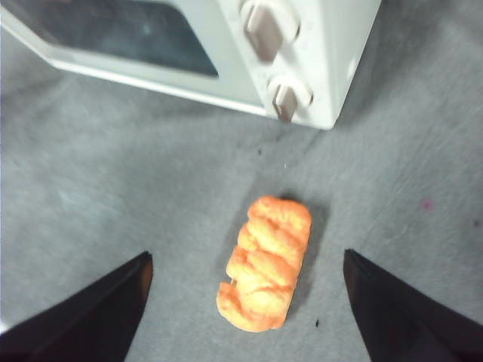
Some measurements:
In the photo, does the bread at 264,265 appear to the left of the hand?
No

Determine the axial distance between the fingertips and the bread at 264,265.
Around 12 cm forward.

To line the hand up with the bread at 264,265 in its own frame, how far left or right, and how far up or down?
The gripper should go 1 cm right and 9 cm down.

